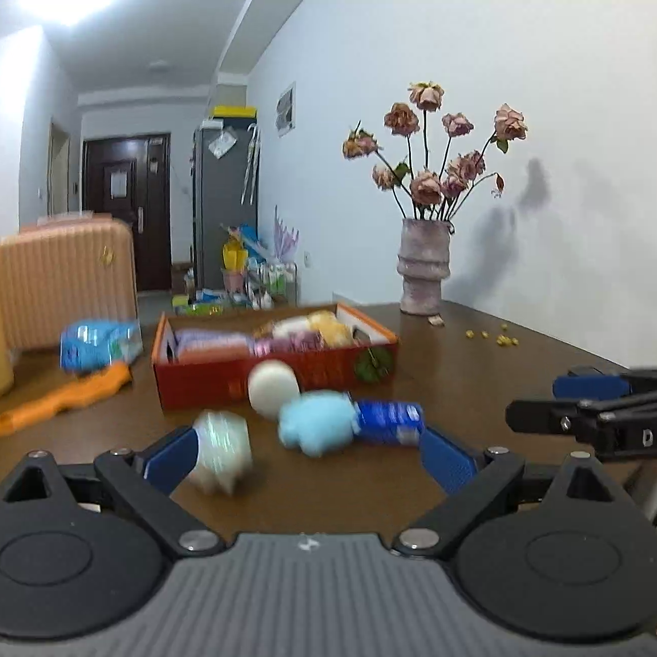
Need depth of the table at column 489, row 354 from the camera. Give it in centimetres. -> about 66.4 cm
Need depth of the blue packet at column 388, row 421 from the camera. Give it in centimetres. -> about 39.5 cm
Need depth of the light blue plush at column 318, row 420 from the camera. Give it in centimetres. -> about 38.3 cm
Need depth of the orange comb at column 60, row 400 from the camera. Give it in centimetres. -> about 44.6 cm
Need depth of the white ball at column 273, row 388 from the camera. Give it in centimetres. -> about 42.9 cm
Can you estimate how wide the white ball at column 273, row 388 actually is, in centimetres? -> about 6.5 cm
